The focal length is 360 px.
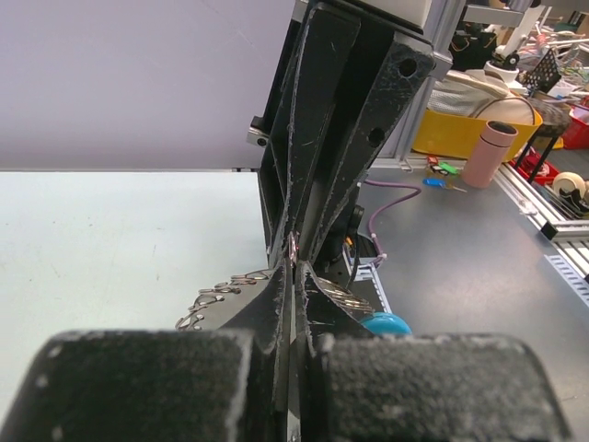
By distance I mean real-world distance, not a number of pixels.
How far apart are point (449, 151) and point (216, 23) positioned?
0.592 metres

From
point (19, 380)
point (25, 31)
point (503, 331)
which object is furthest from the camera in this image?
point (25, 31)

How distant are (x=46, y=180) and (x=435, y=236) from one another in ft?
2.378

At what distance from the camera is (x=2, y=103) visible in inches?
25.25

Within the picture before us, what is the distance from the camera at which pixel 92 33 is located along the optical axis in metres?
0.598

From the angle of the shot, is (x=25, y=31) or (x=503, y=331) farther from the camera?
(x=25, y=31)

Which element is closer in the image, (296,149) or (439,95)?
(296,149)

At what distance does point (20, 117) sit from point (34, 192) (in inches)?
6.14

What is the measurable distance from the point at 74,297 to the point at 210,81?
444 millimetres

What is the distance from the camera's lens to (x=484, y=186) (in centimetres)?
80.3

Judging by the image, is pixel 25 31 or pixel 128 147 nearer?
pixel 25 31

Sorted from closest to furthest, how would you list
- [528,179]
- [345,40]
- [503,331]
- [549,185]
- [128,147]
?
[345,40] < [503,331] < [128,147] < [528,179] < [549,185]

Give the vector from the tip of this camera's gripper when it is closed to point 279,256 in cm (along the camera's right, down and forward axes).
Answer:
(-0.7, -0.1, 3.1)

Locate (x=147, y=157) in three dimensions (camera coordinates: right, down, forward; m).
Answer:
(-0.318, -0.141, 0.759)

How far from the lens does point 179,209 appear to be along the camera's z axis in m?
0.640

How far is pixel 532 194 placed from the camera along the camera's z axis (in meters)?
0.807

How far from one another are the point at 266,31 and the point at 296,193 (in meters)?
0.584

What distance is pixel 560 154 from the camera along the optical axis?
9.713 ft

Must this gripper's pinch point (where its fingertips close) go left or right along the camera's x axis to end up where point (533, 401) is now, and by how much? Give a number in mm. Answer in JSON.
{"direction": "right", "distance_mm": 22}

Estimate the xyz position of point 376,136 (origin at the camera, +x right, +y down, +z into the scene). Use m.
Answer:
(0.037, -0.041, 0.169)

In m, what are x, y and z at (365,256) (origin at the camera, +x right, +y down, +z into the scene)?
(0.113, 0.054, 0.597)

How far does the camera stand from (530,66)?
3.153 metres

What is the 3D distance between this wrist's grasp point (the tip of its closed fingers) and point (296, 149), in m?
0.055

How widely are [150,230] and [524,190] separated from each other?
799mm

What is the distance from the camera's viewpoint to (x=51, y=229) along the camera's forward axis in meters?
0.569

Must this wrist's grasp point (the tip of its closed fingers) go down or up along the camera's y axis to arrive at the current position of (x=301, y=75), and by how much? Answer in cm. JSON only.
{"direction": "up", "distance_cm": 8.3}

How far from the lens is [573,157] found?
2.948 meters
